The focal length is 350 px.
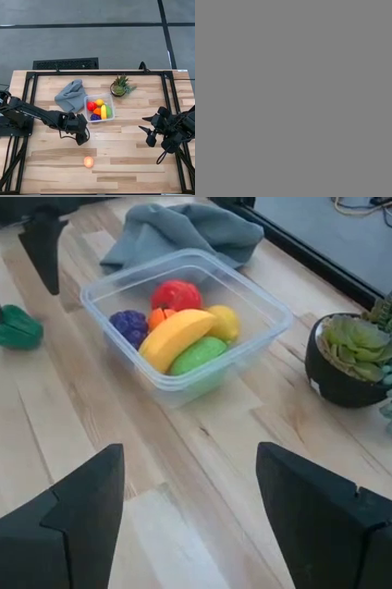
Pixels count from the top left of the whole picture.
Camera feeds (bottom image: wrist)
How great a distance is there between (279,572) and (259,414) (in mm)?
148

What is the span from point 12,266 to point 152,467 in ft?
1.274

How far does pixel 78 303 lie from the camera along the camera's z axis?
17.87 inches

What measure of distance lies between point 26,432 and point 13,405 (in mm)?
39

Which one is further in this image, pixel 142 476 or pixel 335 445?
pixel 335 445

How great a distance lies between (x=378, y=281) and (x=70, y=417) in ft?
7.619

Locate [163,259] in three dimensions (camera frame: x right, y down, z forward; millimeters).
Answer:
(-38, -155, 410)

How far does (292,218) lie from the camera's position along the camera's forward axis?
265.4cm

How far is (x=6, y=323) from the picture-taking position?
36.1 cm

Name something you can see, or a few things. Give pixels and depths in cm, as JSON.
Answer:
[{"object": "yellow banana", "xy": [179, 335], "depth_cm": 33.4}]

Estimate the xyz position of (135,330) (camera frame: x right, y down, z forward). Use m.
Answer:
(-0.063, -0.065, 0.363)

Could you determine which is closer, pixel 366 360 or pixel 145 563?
pixel 145 563

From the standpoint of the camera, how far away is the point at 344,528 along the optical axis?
0.066m

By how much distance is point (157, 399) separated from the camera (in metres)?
0.365

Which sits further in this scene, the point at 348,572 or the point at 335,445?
the point at 335,445

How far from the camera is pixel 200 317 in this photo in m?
0.339

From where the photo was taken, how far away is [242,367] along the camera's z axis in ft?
1.330

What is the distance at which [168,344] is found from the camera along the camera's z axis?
332mm
